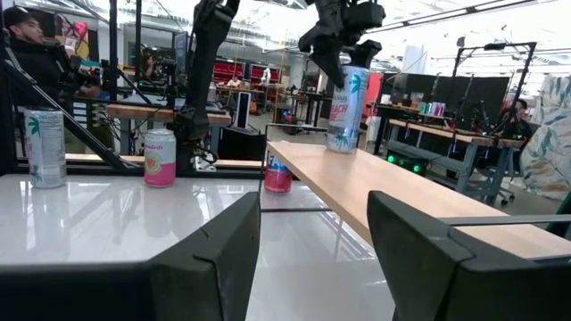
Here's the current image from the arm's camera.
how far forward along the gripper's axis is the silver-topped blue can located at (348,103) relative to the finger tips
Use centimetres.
41.8 centimetres

